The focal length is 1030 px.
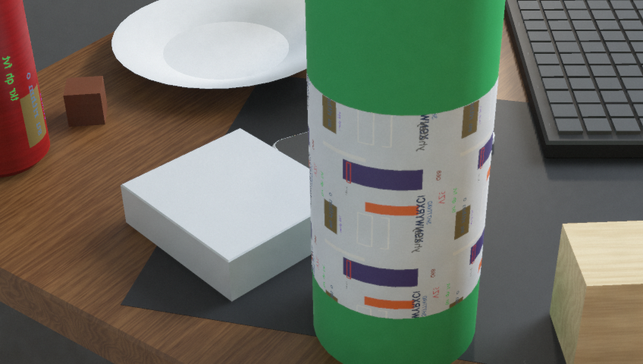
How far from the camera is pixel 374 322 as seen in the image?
19.99 inches

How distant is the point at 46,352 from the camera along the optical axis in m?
1.21

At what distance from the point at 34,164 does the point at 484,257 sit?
0.995 feet

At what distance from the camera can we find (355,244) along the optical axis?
0.49m

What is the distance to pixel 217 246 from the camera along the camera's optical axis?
0.57 metres

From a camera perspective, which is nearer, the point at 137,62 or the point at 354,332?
the point at 354,332

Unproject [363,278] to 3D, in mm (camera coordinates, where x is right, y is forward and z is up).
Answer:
(20, 494, -46)

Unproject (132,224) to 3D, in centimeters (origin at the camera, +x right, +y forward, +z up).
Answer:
(-11.6, 63.3, -2.6)

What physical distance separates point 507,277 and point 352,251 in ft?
0.46

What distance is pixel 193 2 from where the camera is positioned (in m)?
0.87

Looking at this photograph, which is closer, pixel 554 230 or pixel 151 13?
pixel 554 230

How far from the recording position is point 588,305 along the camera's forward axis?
497 millimetres

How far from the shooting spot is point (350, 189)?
1.539 ft

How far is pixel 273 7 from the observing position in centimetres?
86.7

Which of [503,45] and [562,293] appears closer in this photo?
[562,293]

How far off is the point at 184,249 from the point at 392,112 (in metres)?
0.20

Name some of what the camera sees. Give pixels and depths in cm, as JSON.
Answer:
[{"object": "plate", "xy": [214, 42], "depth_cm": 83.3}, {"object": "box", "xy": [226, 211], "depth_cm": 59.7}, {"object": "cube", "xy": [85, 101], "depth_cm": 72.6}]

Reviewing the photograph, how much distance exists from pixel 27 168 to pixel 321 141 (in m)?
0.29
